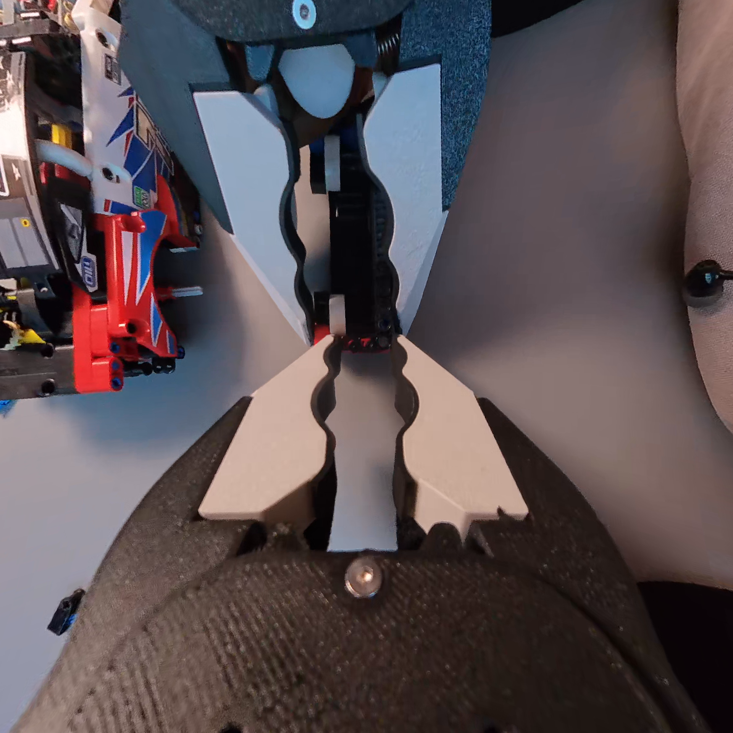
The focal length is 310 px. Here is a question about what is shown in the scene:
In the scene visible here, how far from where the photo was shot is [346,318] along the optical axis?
15.8 cm

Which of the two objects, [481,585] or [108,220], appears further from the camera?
[108,220]

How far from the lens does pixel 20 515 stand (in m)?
0.183

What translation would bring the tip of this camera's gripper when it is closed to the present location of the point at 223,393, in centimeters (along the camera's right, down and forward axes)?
(-8.4, 3.0, 2.7)

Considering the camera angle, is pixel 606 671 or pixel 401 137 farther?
pixel 401 137

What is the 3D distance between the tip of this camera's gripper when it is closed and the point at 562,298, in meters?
0.113

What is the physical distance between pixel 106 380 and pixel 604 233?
261mm

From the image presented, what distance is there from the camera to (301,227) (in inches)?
7.15

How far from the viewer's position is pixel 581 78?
17.4cm

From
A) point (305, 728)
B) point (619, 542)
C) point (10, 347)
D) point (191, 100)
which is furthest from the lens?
point (619, 542)

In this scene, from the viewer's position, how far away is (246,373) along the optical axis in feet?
0.589

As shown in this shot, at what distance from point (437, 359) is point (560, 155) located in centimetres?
13.4

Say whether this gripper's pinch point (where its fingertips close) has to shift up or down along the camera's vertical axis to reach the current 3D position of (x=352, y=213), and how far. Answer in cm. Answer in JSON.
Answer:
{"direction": "up", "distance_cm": 6.6}

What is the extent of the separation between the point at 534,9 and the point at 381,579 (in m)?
0.277

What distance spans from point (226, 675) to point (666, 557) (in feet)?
0.725

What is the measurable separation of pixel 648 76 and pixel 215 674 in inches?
11.81

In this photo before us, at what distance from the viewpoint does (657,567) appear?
0.161 meters

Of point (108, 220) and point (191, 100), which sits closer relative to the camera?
point (191, 100)

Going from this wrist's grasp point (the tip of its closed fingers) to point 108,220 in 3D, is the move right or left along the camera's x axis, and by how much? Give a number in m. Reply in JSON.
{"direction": "left", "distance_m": 0.116}

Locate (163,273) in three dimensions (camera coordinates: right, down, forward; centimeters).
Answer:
(-12.1, -5.5, 18.4)

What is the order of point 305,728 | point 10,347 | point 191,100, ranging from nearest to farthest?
point 305,728
point 191,100
point 10,347

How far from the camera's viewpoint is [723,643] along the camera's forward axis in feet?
0.463

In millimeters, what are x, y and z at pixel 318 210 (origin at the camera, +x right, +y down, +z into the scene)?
(-28, -92, 181)

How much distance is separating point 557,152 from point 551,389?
13.4cm

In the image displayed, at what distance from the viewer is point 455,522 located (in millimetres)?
64

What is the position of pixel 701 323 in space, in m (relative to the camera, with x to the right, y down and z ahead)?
(0.157, -0.020, 0.144)

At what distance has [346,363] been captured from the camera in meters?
0.176
